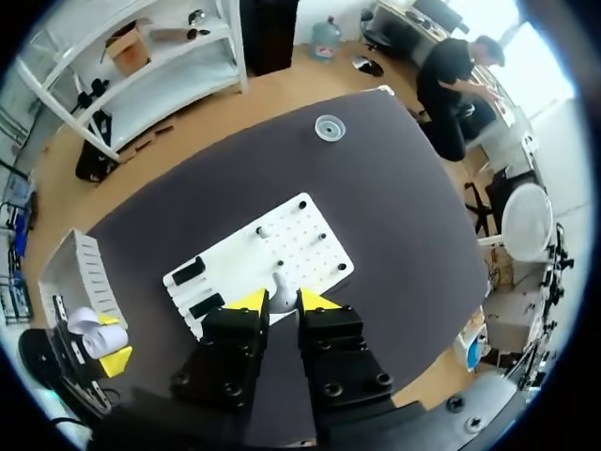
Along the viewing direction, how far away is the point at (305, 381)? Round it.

27 cm

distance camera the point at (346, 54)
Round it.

146 cm

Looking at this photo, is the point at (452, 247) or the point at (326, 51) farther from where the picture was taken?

The point at (326, 51)

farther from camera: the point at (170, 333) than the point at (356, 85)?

No

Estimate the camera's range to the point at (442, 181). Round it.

38 cm

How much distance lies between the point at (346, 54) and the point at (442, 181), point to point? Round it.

196 cm

